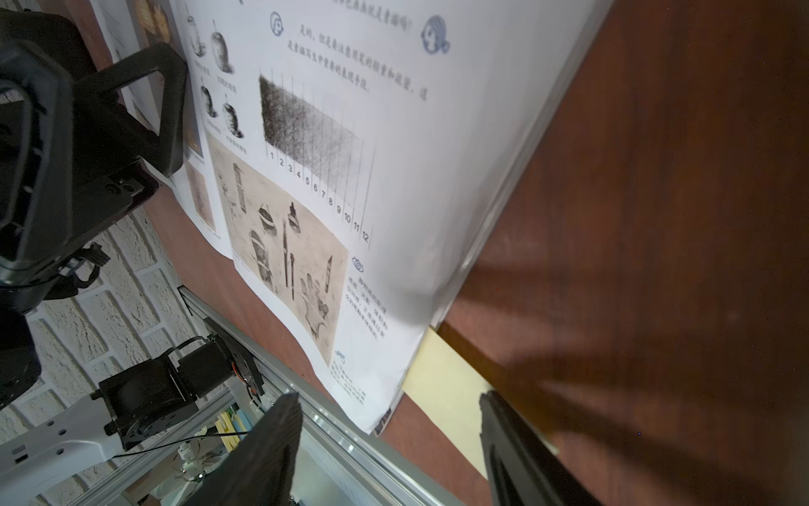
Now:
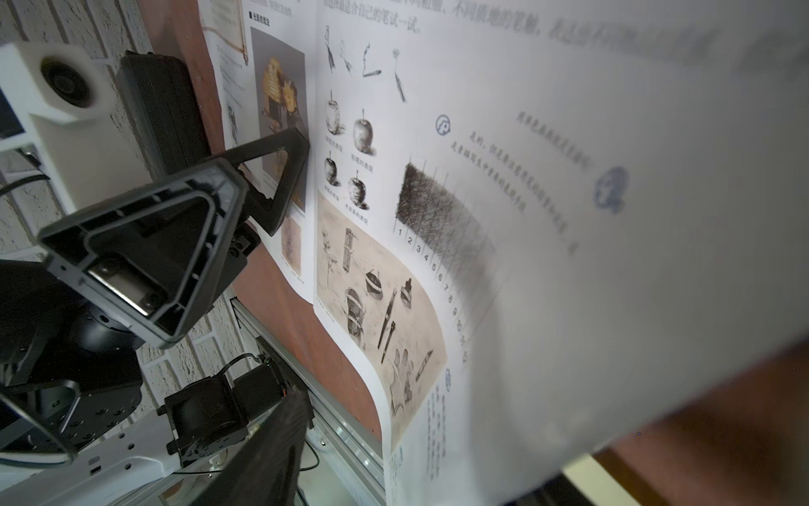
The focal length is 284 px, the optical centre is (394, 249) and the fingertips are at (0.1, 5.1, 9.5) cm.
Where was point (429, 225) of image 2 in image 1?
[292, 139]
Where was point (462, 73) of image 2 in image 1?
out of view
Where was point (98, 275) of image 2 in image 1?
out of view
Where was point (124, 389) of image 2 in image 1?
[10, 355]
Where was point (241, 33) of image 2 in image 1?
out of view
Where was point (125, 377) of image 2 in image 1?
[10, 343]
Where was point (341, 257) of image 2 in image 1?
[237, 198]
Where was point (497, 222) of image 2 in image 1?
[347, 108]
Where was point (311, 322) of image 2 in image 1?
[236, 282]
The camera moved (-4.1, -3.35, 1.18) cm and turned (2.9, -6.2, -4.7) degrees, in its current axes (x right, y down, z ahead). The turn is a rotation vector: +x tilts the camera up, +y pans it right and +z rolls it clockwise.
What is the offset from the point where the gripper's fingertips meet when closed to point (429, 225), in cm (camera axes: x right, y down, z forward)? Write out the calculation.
Same point in image 1: (292, 139)
Lens distortion: small
Without the rotation = (292, 139) rotated by (-2.9, 6.2, 4.7) degrees = (335, 152)
Parallax in x = 335 − 429 = -94 px
Pixels from centre = 335 − 394 = -59 px
Depth = (focal length × move right − pixels from centre × move ahead) / parallax = (284 × (-4.1) − (-59) × 1.18) / (-94) = (-1164.4 − (-69.62)) / (-94) = -1094.78 / (-94) = 11.6 cm
Right of the camera = (x − centre x) × depth / focal length = (429 − 394) × 11.6 / 284 = 1.4 cm
Down from the camera = (y − centre y) × depth / focal length = (225 − 249) × 11.6 / 284 = -1.0 cm
From the fingertips = (right, down, depth) − fingertips = (1.4, -1.0, 11.6) − (0.1, 5.1, 9.5) = (1.3, -6.1, 2.1) cm
Between the fingers? no
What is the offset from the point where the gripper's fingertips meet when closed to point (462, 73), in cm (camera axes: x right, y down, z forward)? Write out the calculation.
Same point in image 1: out of view, so can't triangulate
Depth by eye ≈ 8.9 cm
Right of the camera ≈ 2.1 cm
Down from the camera ≈ -5.1 cm
From the fingertips = (right, down, depth) − fingertips = (2.1, -5.1, 8.9) − (0.1, 5.1, 9.5) = (2.0, -10.2, -0.6) cm
Between the fingers? no
